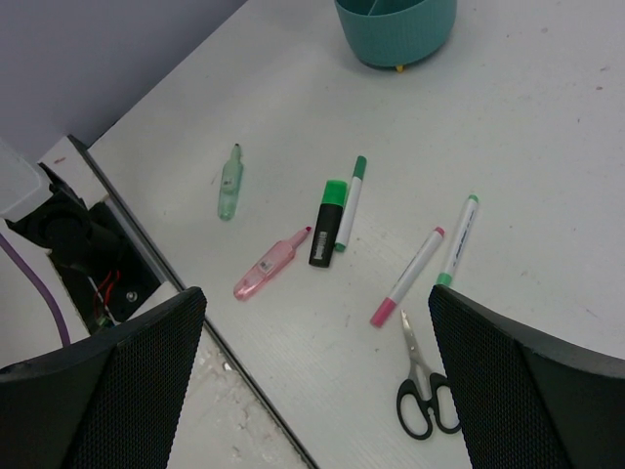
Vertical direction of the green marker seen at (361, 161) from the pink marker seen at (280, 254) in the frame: up
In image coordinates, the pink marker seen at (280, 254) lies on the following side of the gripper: left.
